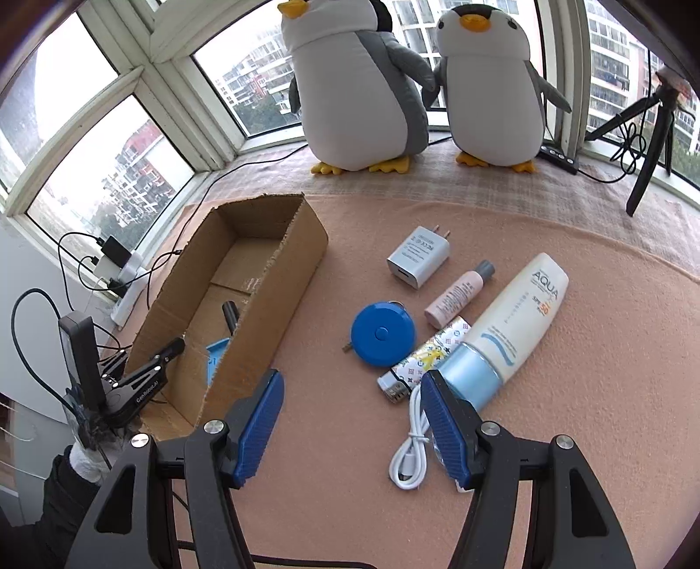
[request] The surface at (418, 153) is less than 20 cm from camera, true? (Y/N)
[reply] N
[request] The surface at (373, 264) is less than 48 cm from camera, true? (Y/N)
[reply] Y
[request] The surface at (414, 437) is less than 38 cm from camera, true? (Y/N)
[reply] Y
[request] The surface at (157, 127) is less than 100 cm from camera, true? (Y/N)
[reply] Y
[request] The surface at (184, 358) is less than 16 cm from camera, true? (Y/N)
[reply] N
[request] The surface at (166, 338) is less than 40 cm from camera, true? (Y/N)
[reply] Y
